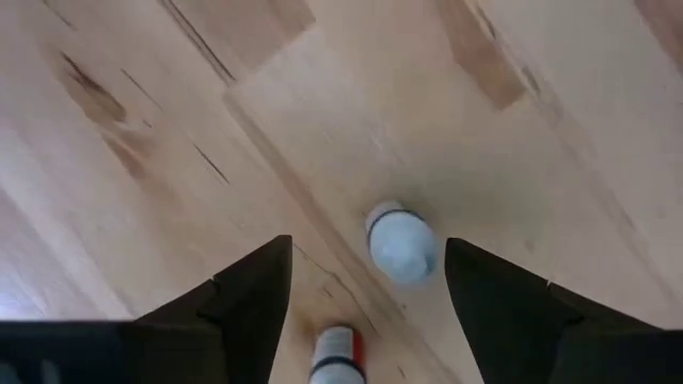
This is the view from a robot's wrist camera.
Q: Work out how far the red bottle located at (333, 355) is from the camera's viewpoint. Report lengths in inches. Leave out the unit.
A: 4.4
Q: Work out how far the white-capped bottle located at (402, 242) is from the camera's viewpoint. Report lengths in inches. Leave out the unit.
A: 3.2
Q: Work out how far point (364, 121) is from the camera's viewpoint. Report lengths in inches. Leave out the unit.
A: 4.8
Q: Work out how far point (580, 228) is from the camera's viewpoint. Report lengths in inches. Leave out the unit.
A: 4.8
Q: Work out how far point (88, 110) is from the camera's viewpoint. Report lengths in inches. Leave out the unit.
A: 5.0
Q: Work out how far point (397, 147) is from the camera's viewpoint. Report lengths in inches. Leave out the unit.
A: 4.8
